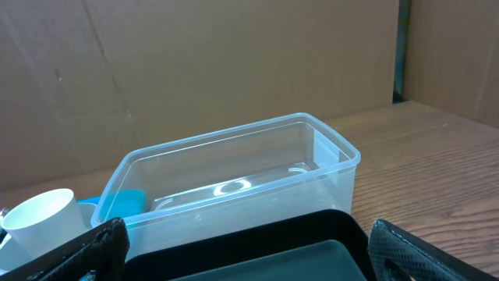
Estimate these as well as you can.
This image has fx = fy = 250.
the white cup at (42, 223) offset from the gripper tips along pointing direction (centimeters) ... 15.1
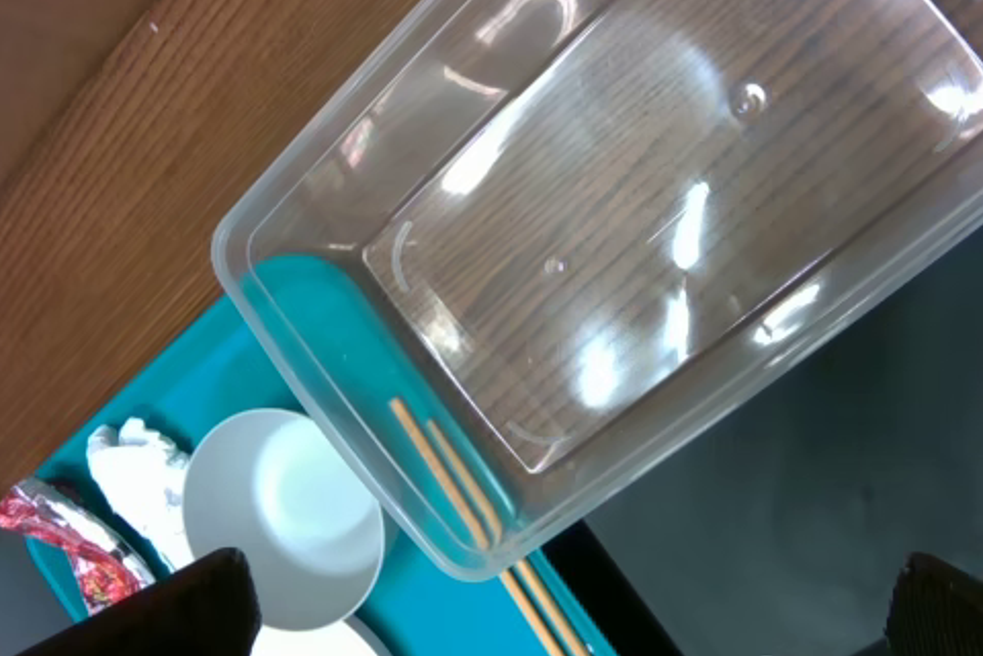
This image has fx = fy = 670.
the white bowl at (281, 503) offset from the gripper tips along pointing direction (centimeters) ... 23.3
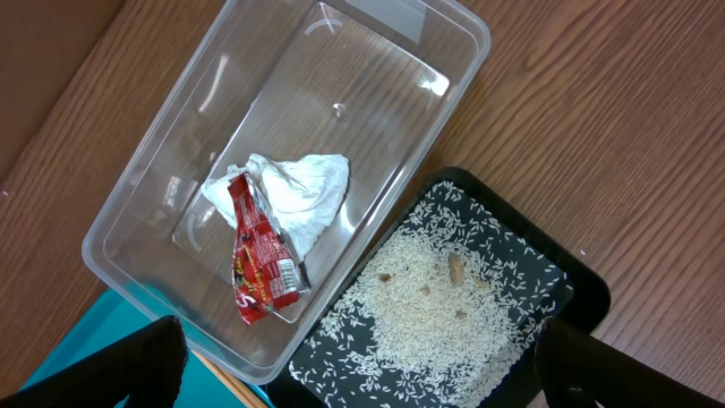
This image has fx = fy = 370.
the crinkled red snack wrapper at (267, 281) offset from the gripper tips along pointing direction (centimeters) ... 20.9
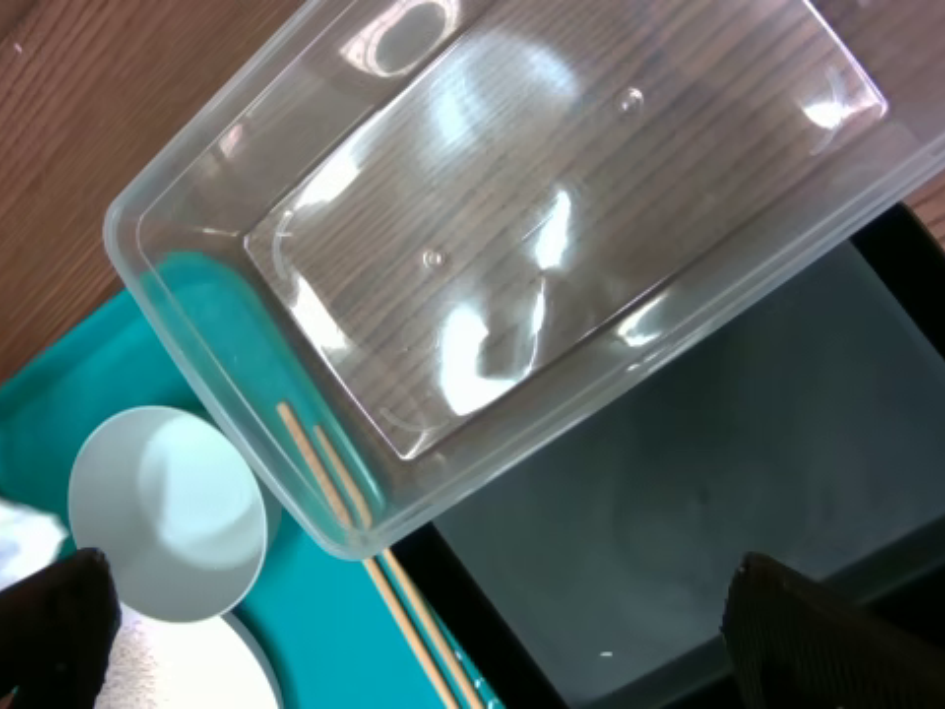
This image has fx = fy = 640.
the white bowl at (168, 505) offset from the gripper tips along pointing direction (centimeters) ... 24.1
